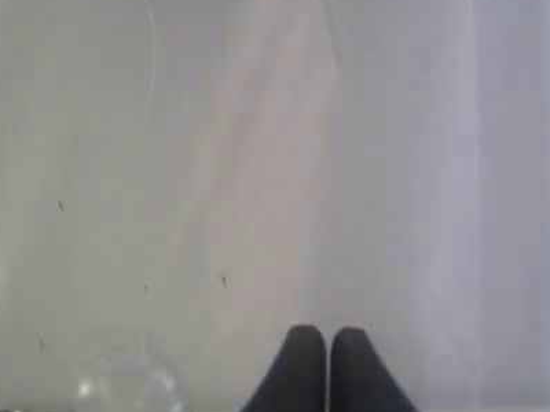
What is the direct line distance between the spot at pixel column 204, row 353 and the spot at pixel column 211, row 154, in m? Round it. The spot at pixel column 204, row 353 and the spot at pixel column 211, row 154 are 0.23 m apart.
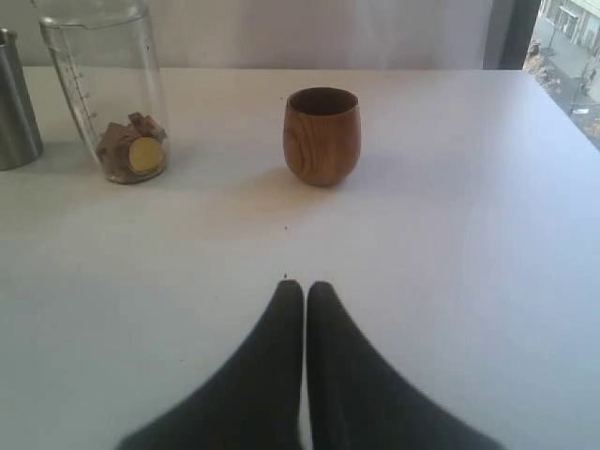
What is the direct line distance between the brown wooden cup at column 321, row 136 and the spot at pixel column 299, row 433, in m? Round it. The brown wooden cup at column 321, row 136 and the spot at pixel column 299, row 433 are 0.24 m apart.
